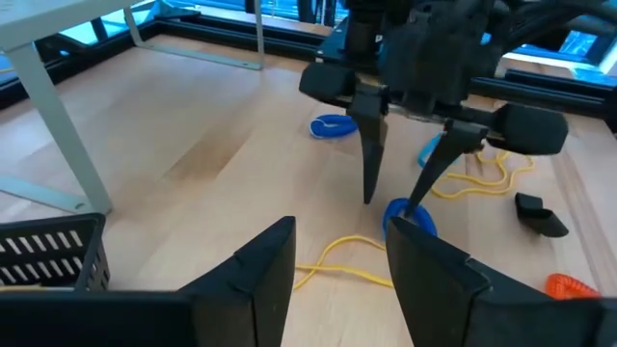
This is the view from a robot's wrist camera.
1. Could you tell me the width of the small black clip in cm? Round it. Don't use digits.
two centimetres
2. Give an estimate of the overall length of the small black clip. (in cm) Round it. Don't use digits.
five centimetres
